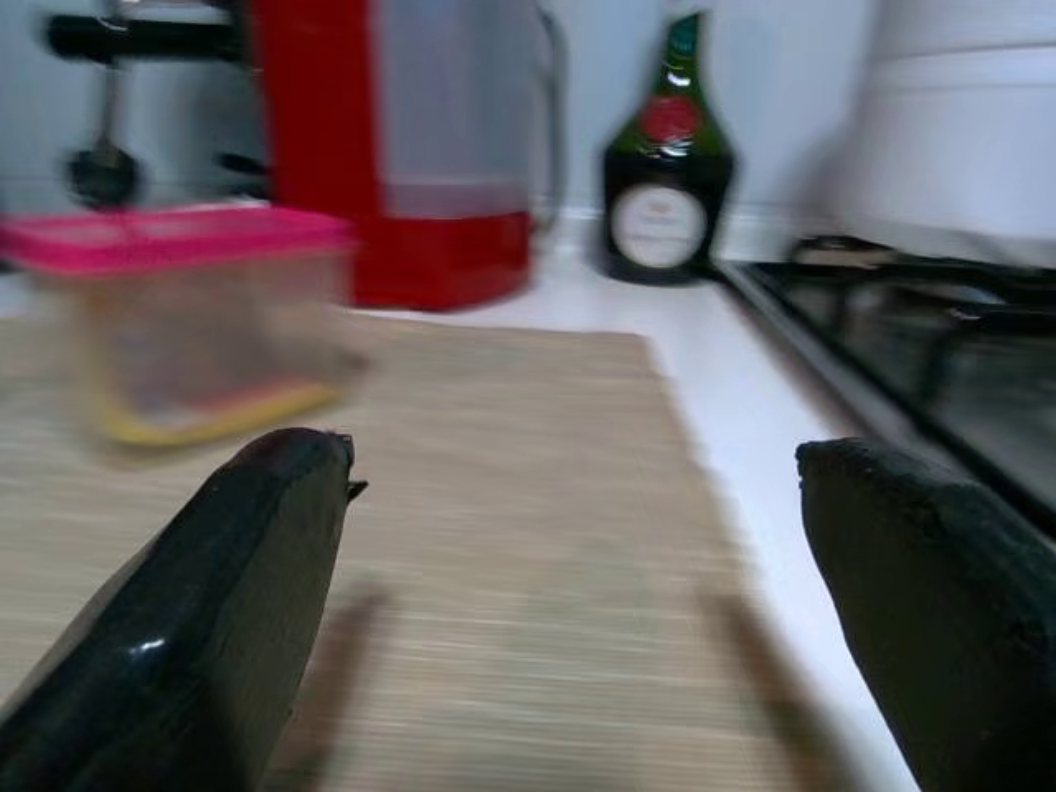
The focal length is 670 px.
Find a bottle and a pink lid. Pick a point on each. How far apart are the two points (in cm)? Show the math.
Bottle: at (669, 160), depth ≈ 44.4 cm
Pink lid: at (83, 246), depth ≈ 17.5 cm
Offset across the image ≈ 24.0 cm
Depth offset = 44.4 - 17.5 = 26.9 cm
Total distance = √(offset across the image² + depth offset²) = √(24.0² + 26.9²) = 36.1 cm
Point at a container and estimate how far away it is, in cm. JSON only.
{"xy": [207, 325], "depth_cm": 20.2}
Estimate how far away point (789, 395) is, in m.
0.275
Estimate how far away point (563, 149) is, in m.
0.533
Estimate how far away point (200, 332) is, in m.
0.201
